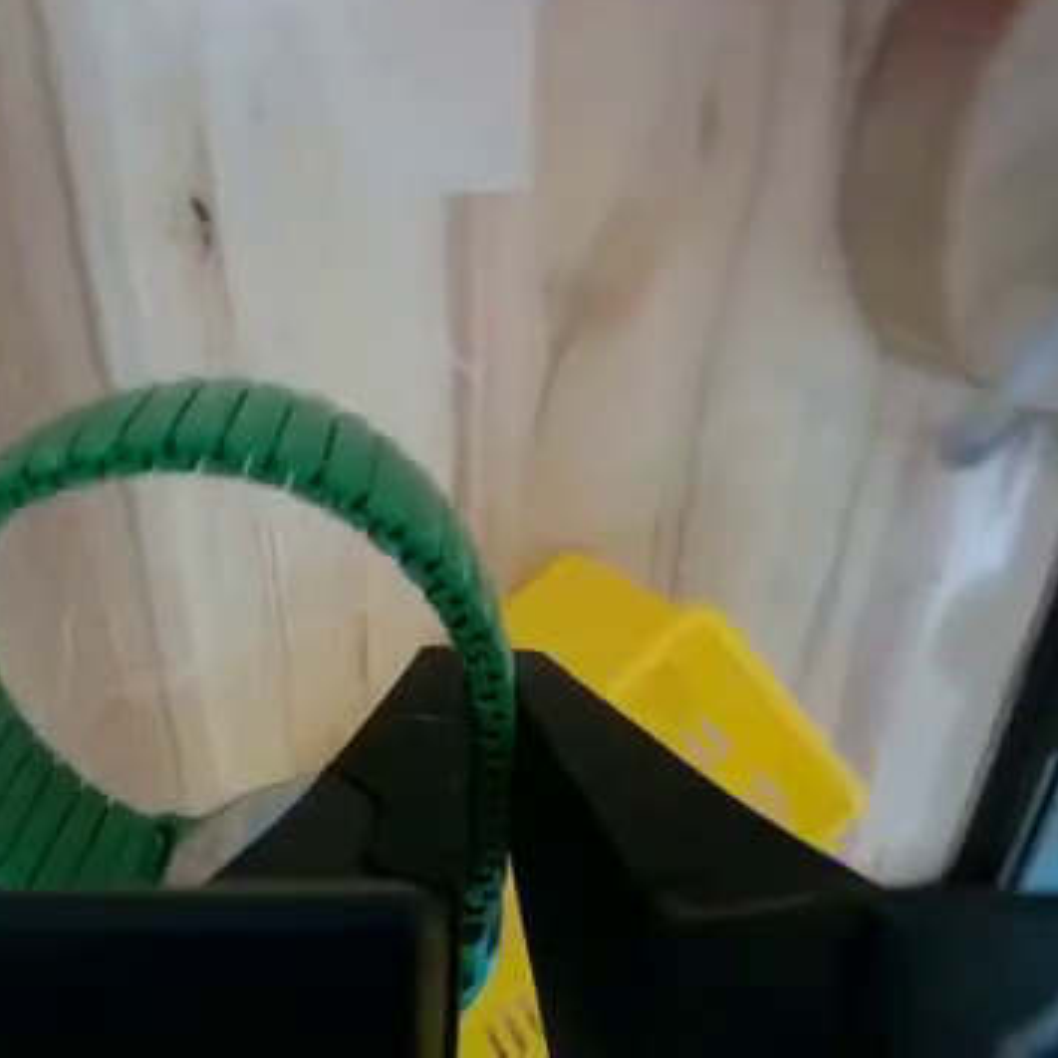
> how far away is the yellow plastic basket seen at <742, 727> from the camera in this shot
about 28.1 centimeters
